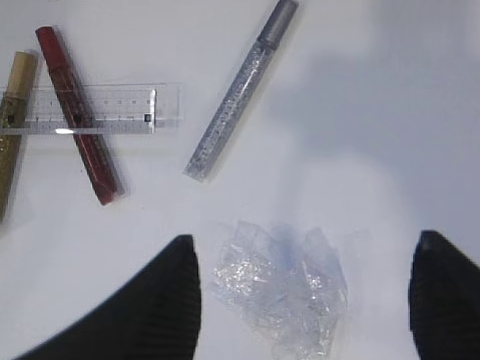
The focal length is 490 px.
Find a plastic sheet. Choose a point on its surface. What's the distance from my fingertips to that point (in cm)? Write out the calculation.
Where the fingertips would meet: at (301, 247), depth ≈ 12.1 cm
Plastic sheet: at (280, 298), depth ≈ 30.7 cm
Forward = object depth − fingertip depth = 30.7 − 12.1 = 18.6 cm
Right of the fingertips ≈ -1.5 cm
Down from the fingertips ≈ 7.0 cm
Total distance = √(forward² + right² + down²) = √(18.6² + (-1.5)² + 7.0²) = 19.9 cm
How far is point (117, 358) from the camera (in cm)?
7.1
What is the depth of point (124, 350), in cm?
7.4
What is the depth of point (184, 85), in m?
0.329
